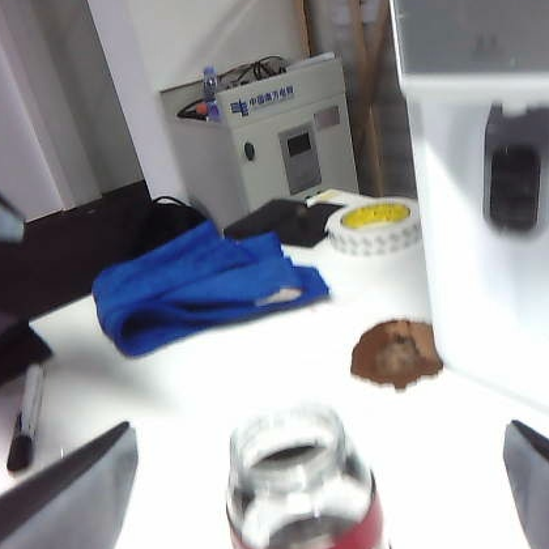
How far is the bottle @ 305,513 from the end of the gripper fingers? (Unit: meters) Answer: 0.131 meters from the fingertips.
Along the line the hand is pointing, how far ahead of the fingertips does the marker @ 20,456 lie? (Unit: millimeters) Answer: Around 239 millimeters to go.
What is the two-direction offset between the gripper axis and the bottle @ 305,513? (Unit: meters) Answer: You'd move 0.006 meters right and 0.105 meters down.
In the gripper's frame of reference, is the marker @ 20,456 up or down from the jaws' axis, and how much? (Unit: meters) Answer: Move 0.257 meters down.
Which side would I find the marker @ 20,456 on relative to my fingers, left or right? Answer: Confirmed: left.
